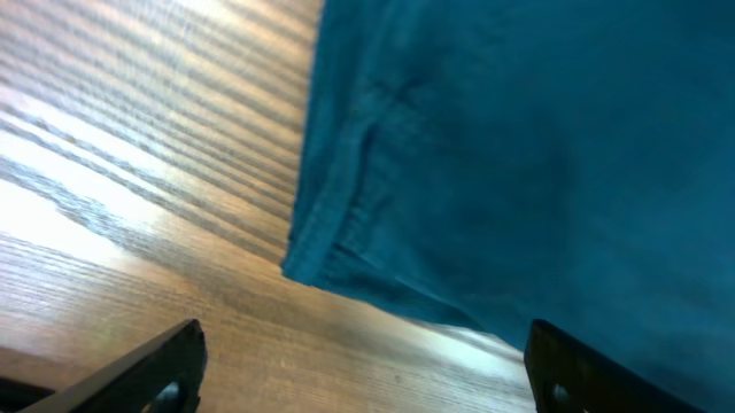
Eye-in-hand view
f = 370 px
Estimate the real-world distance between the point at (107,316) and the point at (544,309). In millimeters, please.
220

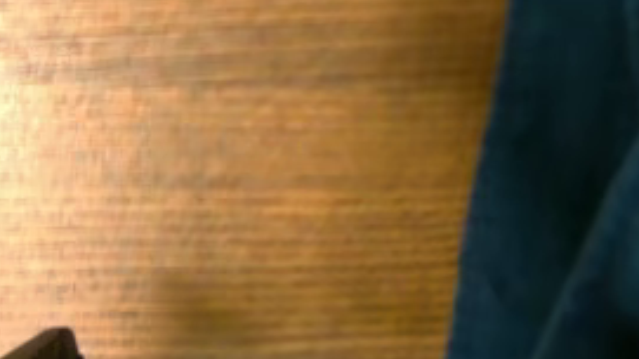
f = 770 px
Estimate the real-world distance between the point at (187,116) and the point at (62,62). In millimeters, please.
21

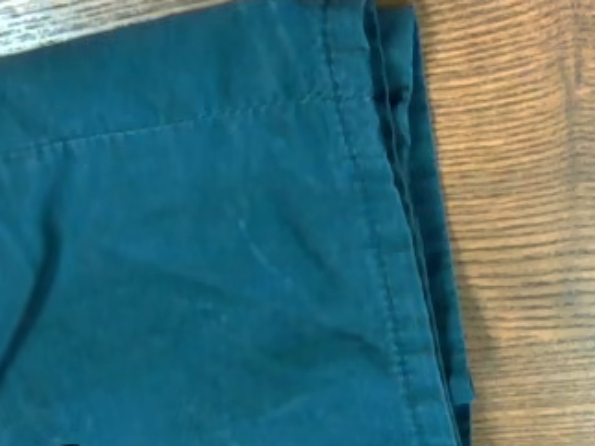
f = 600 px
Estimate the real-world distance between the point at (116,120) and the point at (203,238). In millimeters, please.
41

